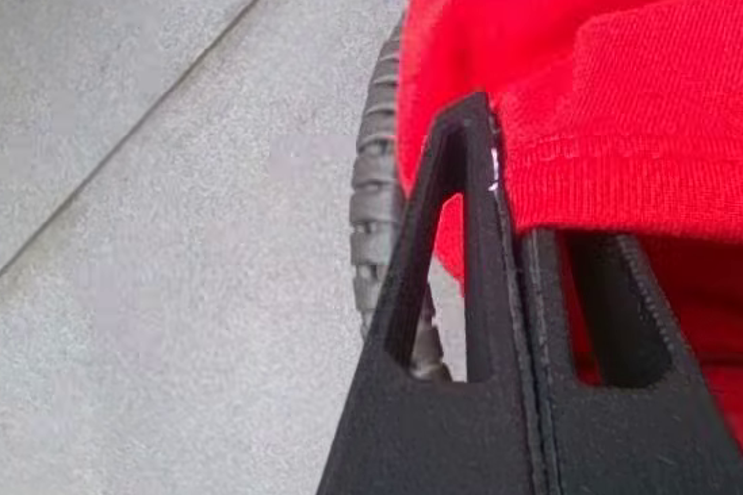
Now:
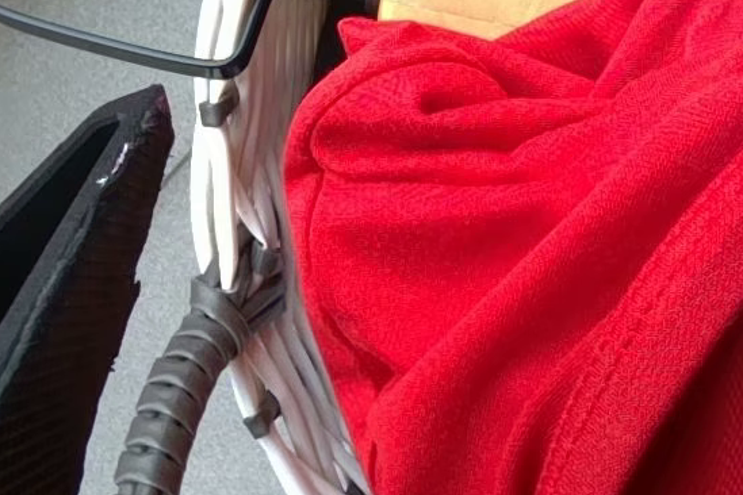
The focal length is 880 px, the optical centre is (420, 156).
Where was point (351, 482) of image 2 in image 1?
hidden
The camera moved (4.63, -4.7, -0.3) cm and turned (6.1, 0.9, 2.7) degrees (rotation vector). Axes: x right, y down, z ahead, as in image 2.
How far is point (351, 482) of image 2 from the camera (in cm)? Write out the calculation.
Same point in image 1: hidden, so can't triangulate
Depth: about 21.9 cm
